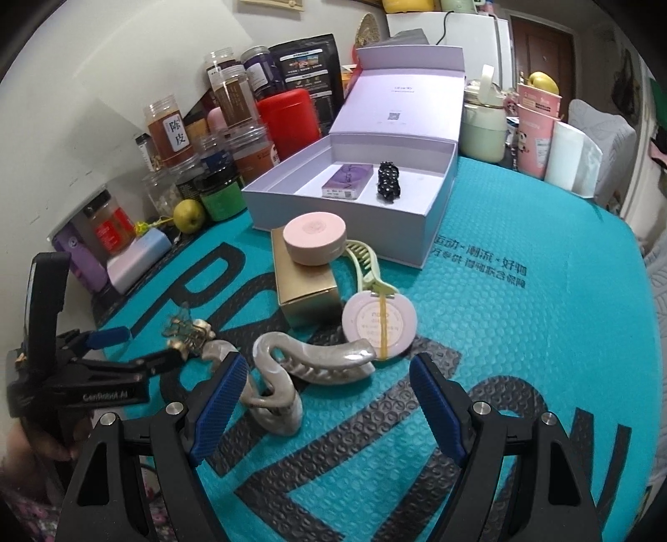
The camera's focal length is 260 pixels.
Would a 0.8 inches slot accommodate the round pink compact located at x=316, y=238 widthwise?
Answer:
no
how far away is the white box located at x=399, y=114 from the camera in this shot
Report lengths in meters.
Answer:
0.349
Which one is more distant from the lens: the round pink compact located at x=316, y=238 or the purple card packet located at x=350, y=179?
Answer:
purple card packet
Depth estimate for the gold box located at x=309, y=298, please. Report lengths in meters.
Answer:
0.185
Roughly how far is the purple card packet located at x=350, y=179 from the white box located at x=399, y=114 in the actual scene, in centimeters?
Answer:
16.5
